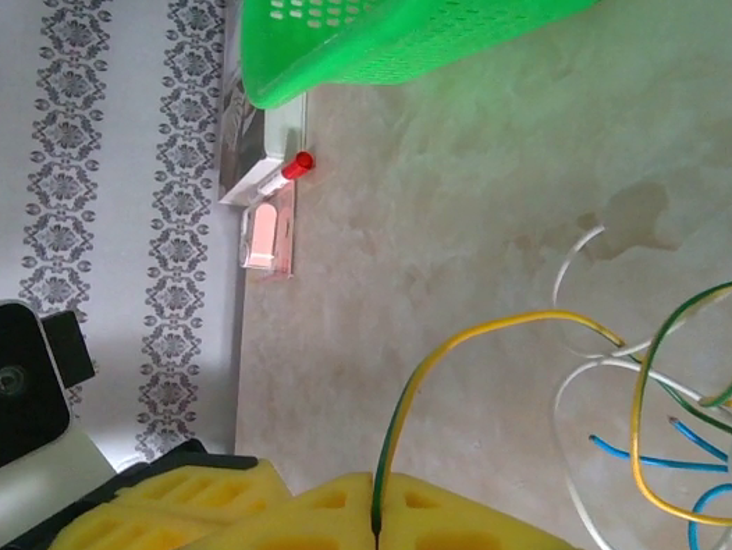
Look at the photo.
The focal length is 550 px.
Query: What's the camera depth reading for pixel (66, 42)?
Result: approx. 25.1 in
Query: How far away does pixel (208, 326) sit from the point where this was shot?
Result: approx. 27.6 in
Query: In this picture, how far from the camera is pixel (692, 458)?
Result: approx. 6.9 in
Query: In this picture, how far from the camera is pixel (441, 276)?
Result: approx. 12.1 in
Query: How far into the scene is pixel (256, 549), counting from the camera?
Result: approx. 2.7 in
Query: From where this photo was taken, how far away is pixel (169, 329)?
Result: approx. 26.7 in
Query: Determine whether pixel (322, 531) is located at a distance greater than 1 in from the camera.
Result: yes
